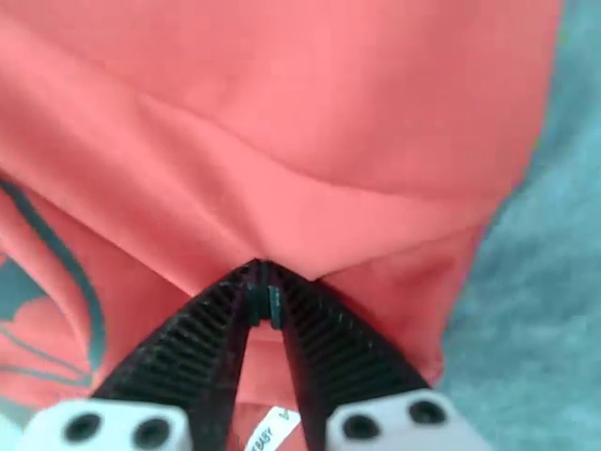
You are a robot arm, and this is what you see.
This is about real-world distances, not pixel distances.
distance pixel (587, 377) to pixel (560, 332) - 17 mm
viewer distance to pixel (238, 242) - 120 mm
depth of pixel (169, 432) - 73 mm
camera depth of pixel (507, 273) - 92 mm
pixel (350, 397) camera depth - 82 mm
